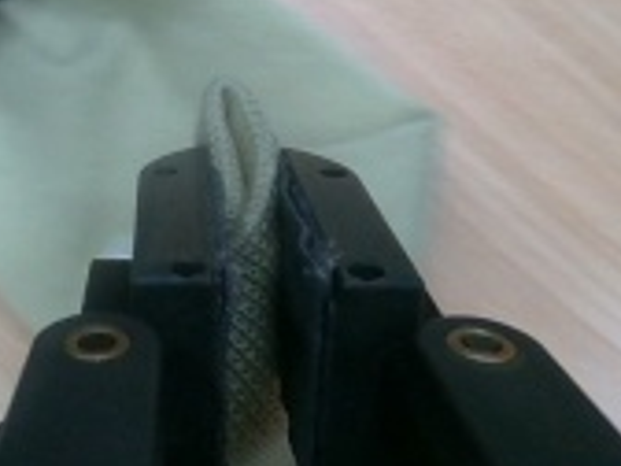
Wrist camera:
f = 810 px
- If I'm looking through this camera, how far away is point (123, 171)?
- I'd say 139 mm.
- Find which of point (530, 134) and point (164, 345) lies farther from the camera.
- I'd go with point (530, 134).
- Report the depth value at point (493, 375).
- Roughly 71 mm from the viewpoint.
- Give me the range from the camera to point (360, 334).
- Its depth is about 77 mm.
- Who's closer to the camera, point (197, 168) or point (489, 57)?
- Point (197, 168), I think.
- Report the point-to-point distance between point (489, 57) and point (197, 168).
- That's roughly 97 mm.
- Estimate, in the real 3D scene, the distance from point (164, 345) to point (123, 171).
- It comes to 70 mm.
